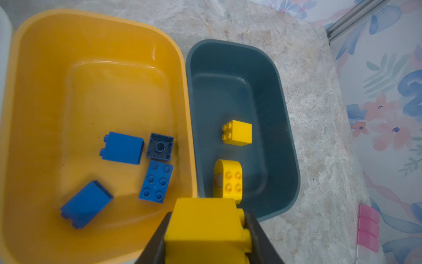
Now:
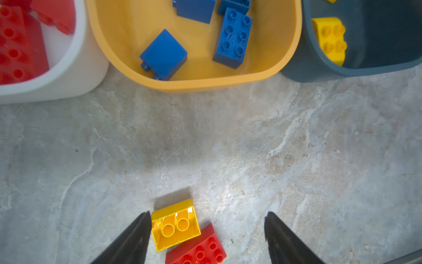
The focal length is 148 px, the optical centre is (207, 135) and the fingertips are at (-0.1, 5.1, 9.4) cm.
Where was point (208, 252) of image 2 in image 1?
out of view
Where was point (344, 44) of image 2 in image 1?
[242, 186]
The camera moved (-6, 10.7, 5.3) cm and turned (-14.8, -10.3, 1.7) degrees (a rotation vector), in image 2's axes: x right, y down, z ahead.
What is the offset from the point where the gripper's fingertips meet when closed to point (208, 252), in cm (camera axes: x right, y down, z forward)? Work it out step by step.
Same point in image 1: out of view, so can't triangulate
Estimated depth ≈ 16.8 cm
Right of the camera ≈ 0.1 cm
Down from the camera ≈ 12.5 cm
Offset = (right, down, depth) − fingertips = (0.1, 12.5, 16.8) − (-0.1, 5.1, 9.4) = (0.2, 7.4, 7.4) cm
Is that point where the fingertips would close? no
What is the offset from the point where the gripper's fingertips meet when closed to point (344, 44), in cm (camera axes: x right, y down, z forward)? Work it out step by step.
Same point in image 1: (242, 186)
Lens distortion: small, but non-square pixels can throw off triangulation
Estimated depth ≈ 16.1 cm
Right of the camera ≈ 14.9 cm
Down from the camera ≈ -9.2 cm
Offset = (right, down, depth) − fingertips = (14.9, -9.2, 16.1) − (-0.1, 5.1, 9.4) = (15.0, -14.3, 6.7) cm
Is that point where the fingertips would close? no
